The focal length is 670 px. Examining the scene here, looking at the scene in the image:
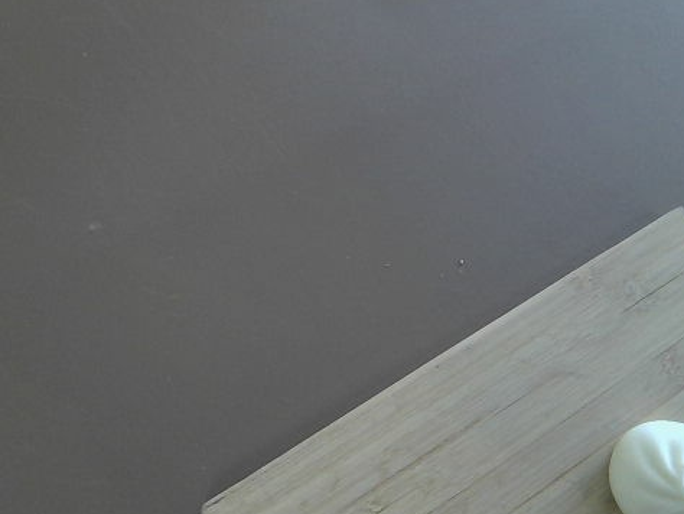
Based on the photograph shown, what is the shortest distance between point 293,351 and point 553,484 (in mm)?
154

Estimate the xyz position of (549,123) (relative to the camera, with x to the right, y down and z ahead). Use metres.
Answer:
(0.133, -0.086, 0.434)

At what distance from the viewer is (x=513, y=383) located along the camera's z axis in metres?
0.364

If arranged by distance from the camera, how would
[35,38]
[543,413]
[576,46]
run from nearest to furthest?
[543,413], [35,38], [576,46]

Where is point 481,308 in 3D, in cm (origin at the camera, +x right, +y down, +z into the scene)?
(8.1, 3.0, 39.1)

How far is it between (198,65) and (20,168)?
11.9cm

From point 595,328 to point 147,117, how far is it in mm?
285

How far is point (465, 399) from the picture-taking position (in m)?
0.358

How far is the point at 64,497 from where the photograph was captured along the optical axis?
32.8 centimetres

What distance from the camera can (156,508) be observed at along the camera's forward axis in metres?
0.333

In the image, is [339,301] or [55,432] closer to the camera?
[55,432]

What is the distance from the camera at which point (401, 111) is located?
42.1cm

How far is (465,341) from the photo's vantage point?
37.0cm

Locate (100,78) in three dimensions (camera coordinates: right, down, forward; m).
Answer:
(-0.143, -0.105, 0.397)

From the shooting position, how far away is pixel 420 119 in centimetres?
42.2

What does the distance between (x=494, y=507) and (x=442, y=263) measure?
13.7 centimetres

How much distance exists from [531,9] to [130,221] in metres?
0.299

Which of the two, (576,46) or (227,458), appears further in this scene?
(576,46)

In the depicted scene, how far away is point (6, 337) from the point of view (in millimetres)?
347

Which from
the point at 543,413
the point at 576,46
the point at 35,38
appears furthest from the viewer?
the point at 576,46

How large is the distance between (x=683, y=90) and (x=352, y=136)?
23.2 cm

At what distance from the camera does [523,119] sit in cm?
43.3
